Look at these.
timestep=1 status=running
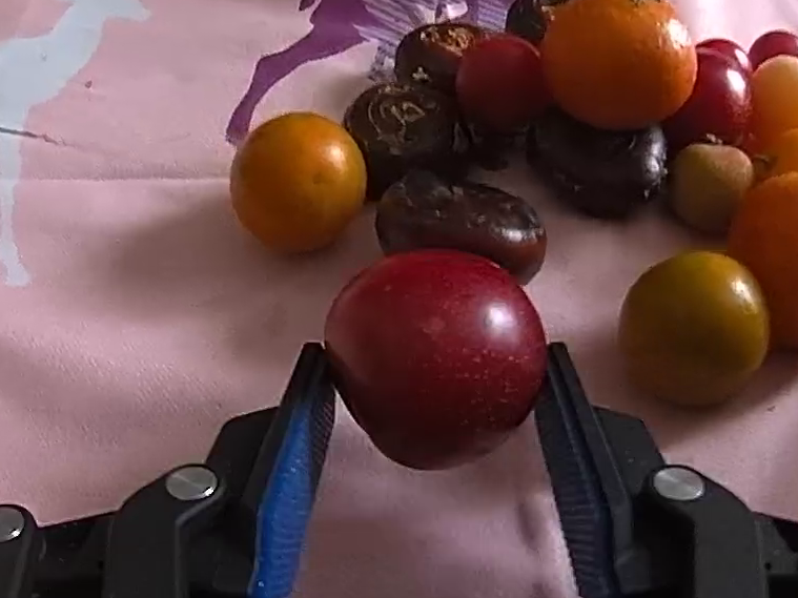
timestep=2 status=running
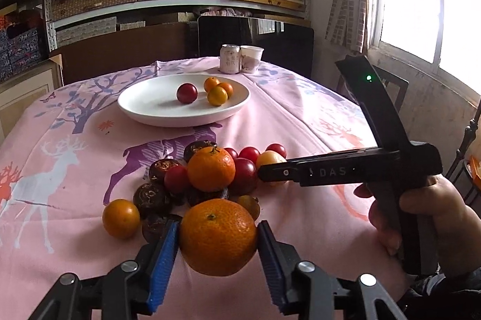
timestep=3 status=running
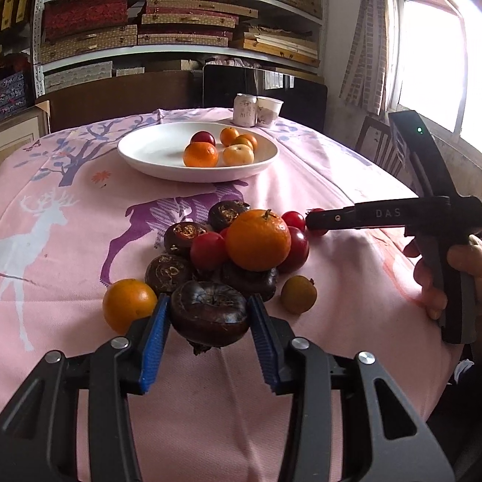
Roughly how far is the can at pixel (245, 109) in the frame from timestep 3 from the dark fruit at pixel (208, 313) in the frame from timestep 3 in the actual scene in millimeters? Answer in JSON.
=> {"value_mm": 582}
